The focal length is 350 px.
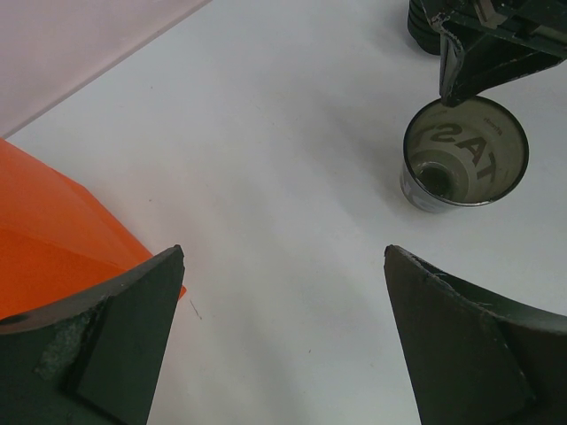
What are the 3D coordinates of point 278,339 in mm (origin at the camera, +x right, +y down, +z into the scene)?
(-7, 116, 323)

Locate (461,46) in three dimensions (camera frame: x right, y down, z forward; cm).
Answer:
(10.2, -9.9, 20.0)

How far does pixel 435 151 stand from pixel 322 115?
135mm

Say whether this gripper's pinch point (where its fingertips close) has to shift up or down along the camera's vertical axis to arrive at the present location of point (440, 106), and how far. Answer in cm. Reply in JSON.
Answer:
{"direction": "up", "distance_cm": 10.4}

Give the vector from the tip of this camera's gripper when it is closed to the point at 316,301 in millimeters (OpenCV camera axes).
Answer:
(30, 64, 179)

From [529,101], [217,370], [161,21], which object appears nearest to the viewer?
[217,370]

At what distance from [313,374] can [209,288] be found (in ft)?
0.431

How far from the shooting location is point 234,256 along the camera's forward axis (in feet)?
1.186

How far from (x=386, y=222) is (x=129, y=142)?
1.097ft

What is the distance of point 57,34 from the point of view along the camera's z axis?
1.518 ft

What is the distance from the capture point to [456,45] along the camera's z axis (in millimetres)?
203

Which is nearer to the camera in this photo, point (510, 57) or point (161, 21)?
point (510, 57)

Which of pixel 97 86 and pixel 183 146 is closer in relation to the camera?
pixel 183 146

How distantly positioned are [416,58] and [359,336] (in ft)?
1.047

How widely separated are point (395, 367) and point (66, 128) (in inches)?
20.00

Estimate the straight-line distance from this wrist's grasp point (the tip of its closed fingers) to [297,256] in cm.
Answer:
20.0

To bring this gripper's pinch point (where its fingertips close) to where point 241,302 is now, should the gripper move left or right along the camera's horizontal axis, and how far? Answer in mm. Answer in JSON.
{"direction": "left", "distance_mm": 43}

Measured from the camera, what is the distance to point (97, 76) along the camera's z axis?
506mm

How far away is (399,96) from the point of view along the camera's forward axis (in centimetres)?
39.1

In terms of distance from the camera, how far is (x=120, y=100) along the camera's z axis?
0.476 m

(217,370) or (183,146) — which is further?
(183,146)

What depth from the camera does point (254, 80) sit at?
44.0 centimetres

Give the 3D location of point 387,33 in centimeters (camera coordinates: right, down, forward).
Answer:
(12.5, -22.6, 42.5)

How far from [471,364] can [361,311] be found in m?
0.244

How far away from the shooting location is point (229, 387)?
0.316 metres

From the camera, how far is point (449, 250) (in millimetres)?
321

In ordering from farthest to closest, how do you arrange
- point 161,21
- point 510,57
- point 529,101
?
point 161,21, point 529,101, point 510,57
